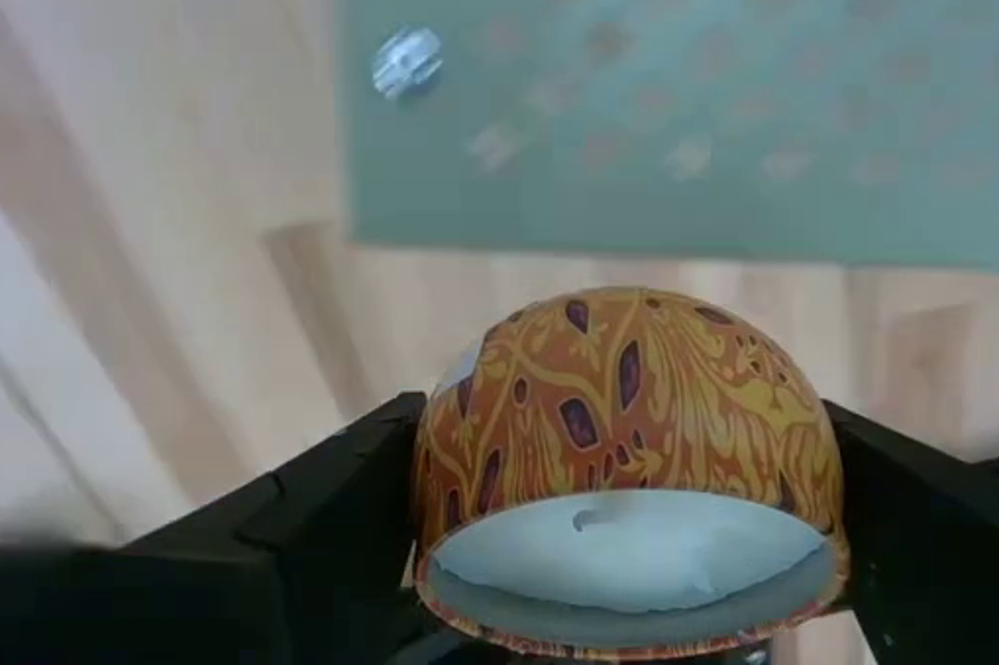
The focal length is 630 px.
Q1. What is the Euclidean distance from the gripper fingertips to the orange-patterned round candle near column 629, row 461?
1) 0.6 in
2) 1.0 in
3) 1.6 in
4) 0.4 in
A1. 3)

